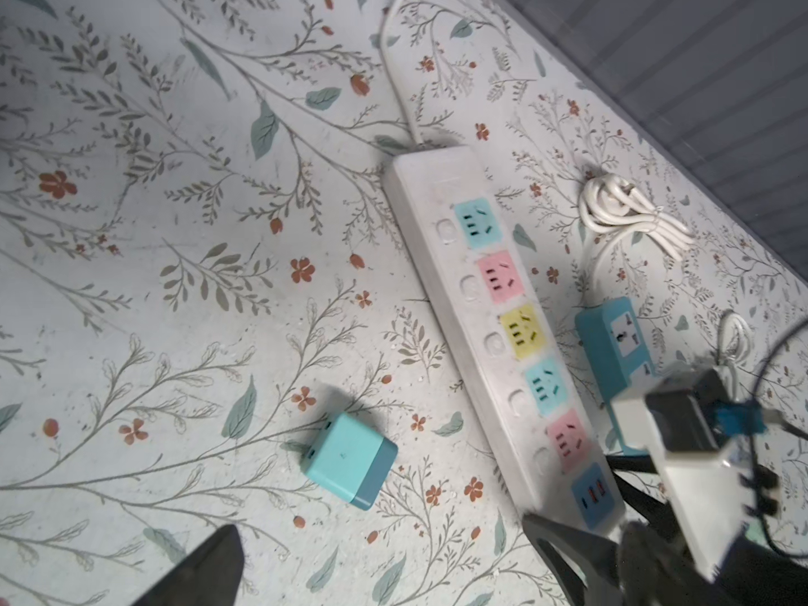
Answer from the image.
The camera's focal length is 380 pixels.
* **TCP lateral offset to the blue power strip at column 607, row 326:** Right by 16.8 cm.
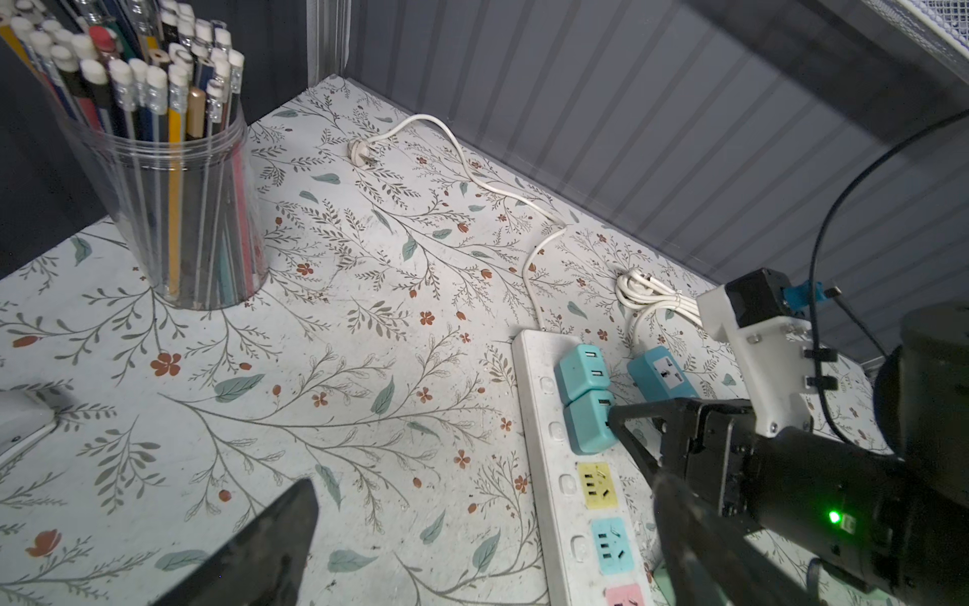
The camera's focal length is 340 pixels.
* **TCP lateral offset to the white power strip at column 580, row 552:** Right by 7.6 cm.
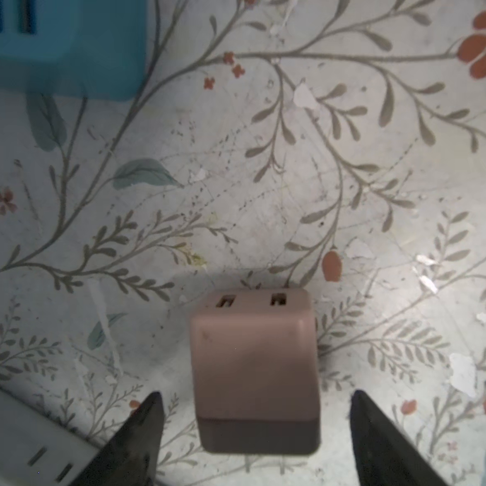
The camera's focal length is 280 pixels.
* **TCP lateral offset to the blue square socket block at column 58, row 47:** Left by 5.0 cm.
